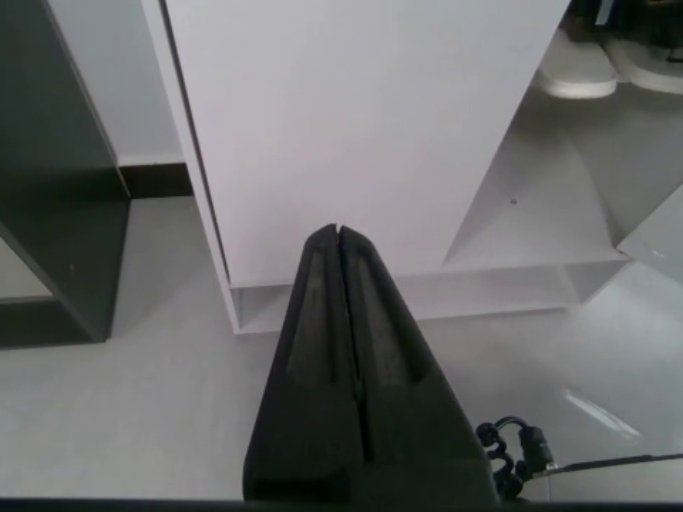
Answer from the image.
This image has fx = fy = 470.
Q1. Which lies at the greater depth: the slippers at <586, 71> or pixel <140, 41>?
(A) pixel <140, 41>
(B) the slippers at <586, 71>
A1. (A)

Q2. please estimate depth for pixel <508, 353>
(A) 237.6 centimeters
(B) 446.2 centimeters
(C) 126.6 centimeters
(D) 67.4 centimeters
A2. (D)

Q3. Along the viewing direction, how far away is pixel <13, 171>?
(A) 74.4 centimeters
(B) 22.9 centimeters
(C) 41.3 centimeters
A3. (C)

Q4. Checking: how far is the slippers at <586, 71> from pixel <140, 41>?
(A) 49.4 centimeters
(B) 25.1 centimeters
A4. (A)

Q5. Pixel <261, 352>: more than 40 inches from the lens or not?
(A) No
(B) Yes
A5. (A)

